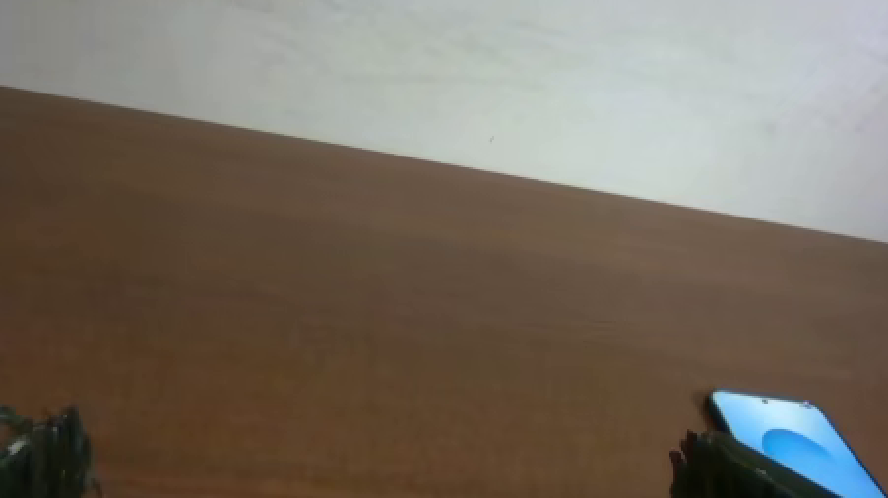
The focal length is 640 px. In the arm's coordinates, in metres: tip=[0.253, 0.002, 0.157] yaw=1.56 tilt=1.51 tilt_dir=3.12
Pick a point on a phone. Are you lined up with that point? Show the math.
Phone: pixel (780, 428)
Where the gripper would land if it went straight down: below the image
Error right in the image: about 0.264 m
Error up in the image: about 0.207 m
Image right, in the arm's axes = (cos(yaw), sin(yaw)) = (cos(1.56), sin(1.56)) = (0.011, 1.000)
Image up, in the arm's axes = (-sin(yaw), cos(yaw)) = (-1.000, 0.011)
Move = error right * image right + error up * image up = 0.264 * (0.011, 1.000) + 0.207 * (-1.000, 0.011) = (-0.204, 0.266) m
Target = tip + move = (0.253, 0.002) + (-0.204, 0.266) = (0.049, 0.268) m
Distance to move = sqrt((-0.204)^2 + 0.266^2) = 0.335 m
Lined up (within 0.02 m)? 0.335 >= 0.02, so no
